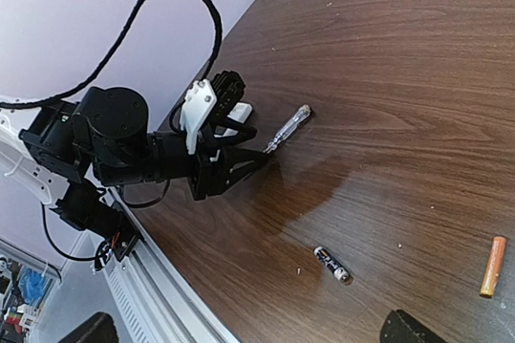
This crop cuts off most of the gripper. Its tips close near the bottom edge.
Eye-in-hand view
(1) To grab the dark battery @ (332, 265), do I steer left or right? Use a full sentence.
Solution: The dark battery @ (332, 265) is positioned to the gripper's right.
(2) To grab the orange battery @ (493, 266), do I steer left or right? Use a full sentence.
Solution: The orange battery @ (493, 266) is positioned to the gripper's right.
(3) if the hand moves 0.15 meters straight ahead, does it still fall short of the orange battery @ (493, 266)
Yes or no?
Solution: no
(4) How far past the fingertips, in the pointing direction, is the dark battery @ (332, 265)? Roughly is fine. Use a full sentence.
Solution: The approach depth from the fingertips to the dark battery @ (332, 265) is about 6 inches.
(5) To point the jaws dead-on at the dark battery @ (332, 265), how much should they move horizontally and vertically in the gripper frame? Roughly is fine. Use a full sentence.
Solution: In the gripper's frame, pointing the fingers straight at the dark battery @ (332, 265) calls for a shift of 3 inches to the right and 4 inches down.
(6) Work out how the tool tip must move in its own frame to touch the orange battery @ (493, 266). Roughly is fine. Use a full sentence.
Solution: The hand-frame displacement from the fingertips to the orange battery @ (493, 266) is 7 inches to the right, 2 inches down and 3 inches forward.
